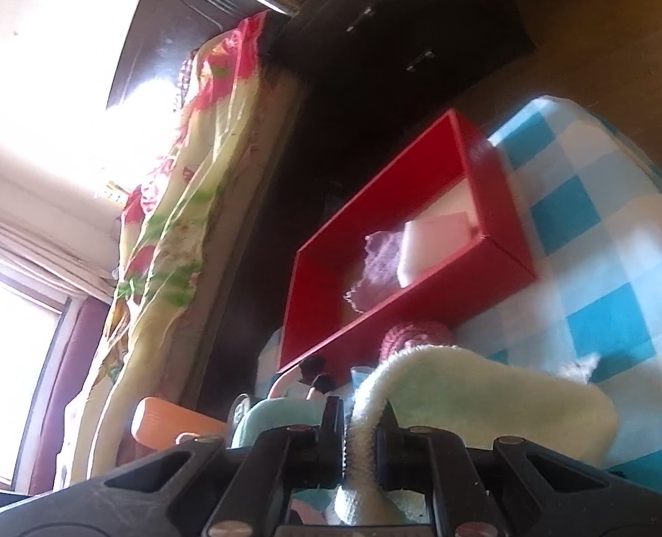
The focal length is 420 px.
Question: Need depth of the spot at pixel [139, 96] from the camera. [inches] Format: JSON
Answer: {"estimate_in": 65.3}

Question: Distance from camera: which is greater, the spot at pixel [626, 9] or the spot at pixel [495, 319]? Format: JSON
Answer: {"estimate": "spot at pixel [626, 9]"}

Question: What's the z-distance of the spot at pixel [138, 11] from the camera? [inches] Format: JSON
Answer: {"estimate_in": 49.3}

Question: Is the spot at pixel [293, 82] in excess of 90in from the lens? Format: JSON
Answer: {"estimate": false}

Question: I need to know if the spot at pixel [195, 382] is closer than 11in to the camera. Format: JSON
Answer: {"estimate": false}

